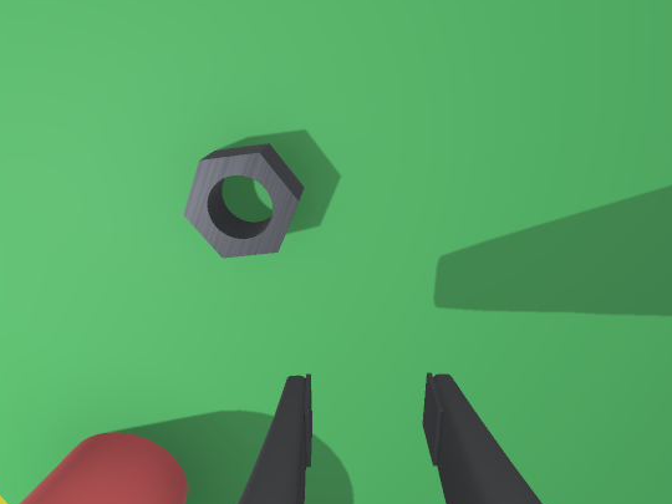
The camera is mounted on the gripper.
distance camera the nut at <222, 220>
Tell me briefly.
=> 15.7 centimetres, roughly.
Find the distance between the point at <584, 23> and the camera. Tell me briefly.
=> 14.0 centimetres or so.
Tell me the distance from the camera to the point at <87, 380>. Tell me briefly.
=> Depth: 19.7 centimetres.
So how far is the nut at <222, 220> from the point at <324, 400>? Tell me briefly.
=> Looks like 8.7 centimetres.
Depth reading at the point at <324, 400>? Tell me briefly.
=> Close to 19.5 centimetres.
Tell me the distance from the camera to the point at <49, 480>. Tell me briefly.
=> That's 18.2 centimetres.
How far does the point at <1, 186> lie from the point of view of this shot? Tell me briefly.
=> Around 16.7 centimetres.
